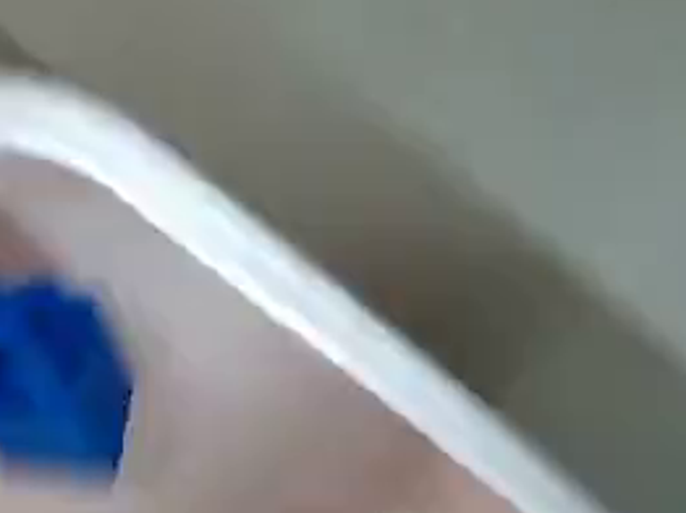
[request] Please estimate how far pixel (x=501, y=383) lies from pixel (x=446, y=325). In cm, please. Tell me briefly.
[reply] roughly 3.7 centimetres
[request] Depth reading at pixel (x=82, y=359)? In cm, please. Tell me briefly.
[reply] Around 35.4 centimetres.
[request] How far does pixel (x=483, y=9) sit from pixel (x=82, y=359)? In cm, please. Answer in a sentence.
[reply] It comes to 19.9 centimetres.
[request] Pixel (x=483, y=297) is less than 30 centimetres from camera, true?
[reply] no
